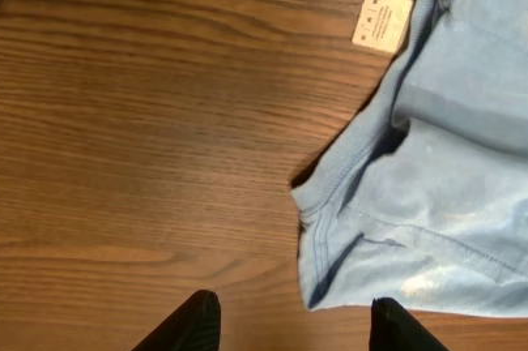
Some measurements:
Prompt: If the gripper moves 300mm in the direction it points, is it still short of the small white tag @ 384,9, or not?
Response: no

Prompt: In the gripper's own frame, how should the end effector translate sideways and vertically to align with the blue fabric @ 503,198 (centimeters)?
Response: right by 12.6cm and down by 6.2cm

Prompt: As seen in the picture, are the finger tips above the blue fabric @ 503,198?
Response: no

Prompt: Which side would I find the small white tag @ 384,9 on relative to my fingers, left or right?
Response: right

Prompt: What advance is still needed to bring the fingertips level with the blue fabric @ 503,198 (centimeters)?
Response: 15.2cm

